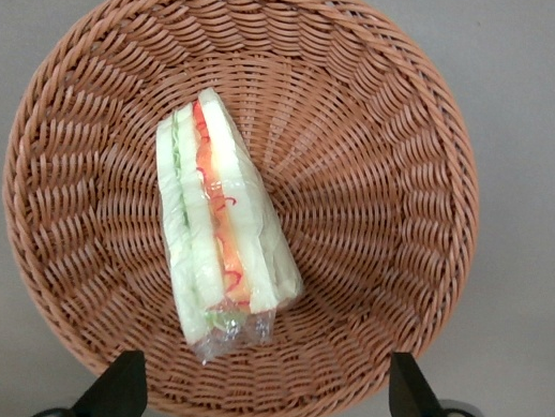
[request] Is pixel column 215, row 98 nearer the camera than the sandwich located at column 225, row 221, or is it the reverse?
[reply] the sandwich located at column 225, row 221
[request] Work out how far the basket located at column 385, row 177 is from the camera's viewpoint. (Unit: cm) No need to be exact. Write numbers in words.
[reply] twenty-nine centimetres
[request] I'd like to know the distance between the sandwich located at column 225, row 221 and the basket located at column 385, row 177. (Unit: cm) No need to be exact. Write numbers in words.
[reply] thirteen centimetres
